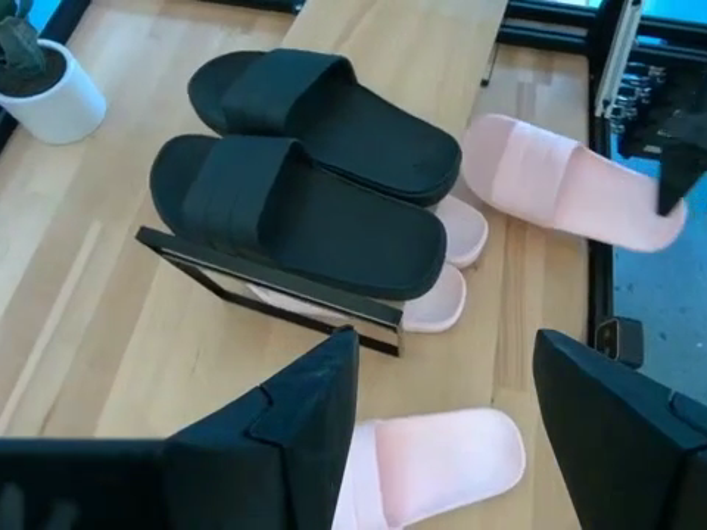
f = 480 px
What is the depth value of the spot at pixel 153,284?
53.7 centimeters
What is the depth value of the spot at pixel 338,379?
8.2 centimeters
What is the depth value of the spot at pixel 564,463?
7.9 centimeters
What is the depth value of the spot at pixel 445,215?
51.9 centimeters
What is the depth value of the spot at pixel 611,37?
58.0 centimeters
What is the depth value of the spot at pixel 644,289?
133.6 centimeters
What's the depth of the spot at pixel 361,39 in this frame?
47.3 centimeters
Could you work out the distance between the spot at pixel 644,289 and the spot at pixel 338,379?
152.3 centimeters
